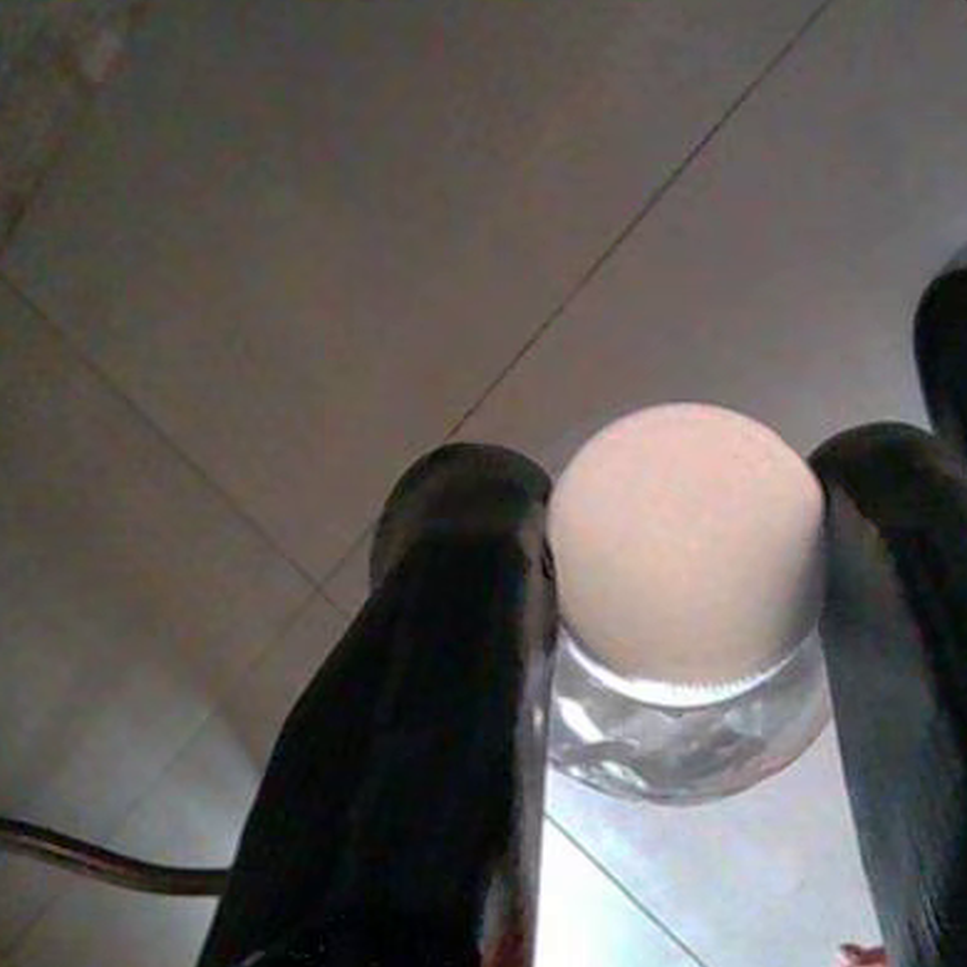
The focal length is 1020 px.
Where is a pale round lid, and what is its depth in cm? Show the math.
Location: (688, 512)
Edge pixels: (685, 405), (685, 685)
Span in the image = 685 − 405 = 280 px
Real span ≈ 2.5 cm
Depth = focal length × real span ÷ span in the image = 1020 × 2.5 ÷ 280 = 9.1 cm
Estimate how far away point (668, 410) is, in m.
0.093
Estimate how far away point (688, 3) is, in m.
0.592
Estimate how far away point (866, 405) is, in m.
0.627
